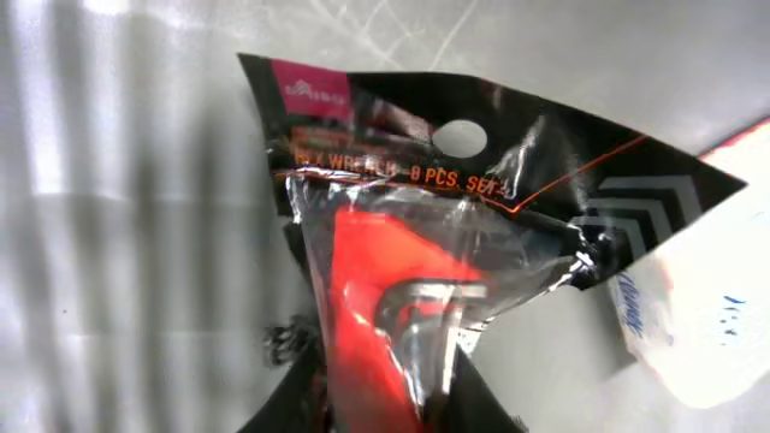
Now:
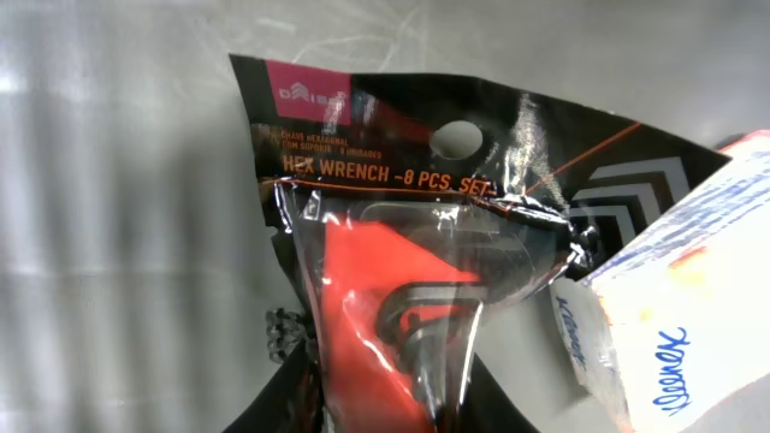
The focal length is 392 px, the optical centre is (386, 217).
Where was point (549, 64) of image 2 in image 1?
[626, 23]
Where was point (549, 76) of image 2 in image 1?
[624, 35]
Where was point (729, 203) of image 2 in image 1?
out of view
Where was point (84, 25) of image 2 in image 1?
out of view
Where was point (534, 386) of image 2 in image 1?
[579, 349]
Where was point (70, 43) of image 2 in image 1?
out of view
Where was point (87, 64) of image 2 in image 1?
out of view
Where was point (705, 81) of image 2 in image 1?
out of view
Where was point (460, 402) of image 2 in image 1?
on the gripper
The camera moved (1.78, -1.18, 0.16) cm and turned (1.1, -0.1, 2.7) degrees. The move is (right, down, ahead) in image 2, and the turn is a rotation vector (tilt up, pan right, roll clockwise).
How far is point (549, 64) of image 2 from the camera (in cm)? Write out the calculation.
Same point in image 1: (626, 23)
Lens distortion: small
With the camera's turn undone = (626, 23) rotated by (-1.1, 0.1, -2.7) degrees = (615, 21)
Parallax in x = 615 - 549 = 66 px
Pixels from centre = 615 - 386 = 229 px
Depth = (focal length × move right - pixels from centre × move ahead) / parallax = (392 × 1.78 - 229 × 0.16) / 66 = (697.76 - 36.64) / 66 = 661.12 / 66 = 10.0 cm
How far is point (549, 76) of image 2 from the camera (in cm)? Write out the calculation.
Same point in image 1: (624, 35)
Lens distortion: small
With the camera's turn undone = (624, 35) rotated by (-1.1, 0.1, -2.7) degrees = (614, 33)
Parallax in x = 614 - 549 = 65 px
Pixels from centre = 614 - 386 = 228 px
Depth = (focal length × move right - pixels from centre × move ahead) / parallax = (392 × 1.78 - 228 × 0.16) / 65 = (697.76 - 36.48) / 65 = 661.28 / 65 = 10.2 cm
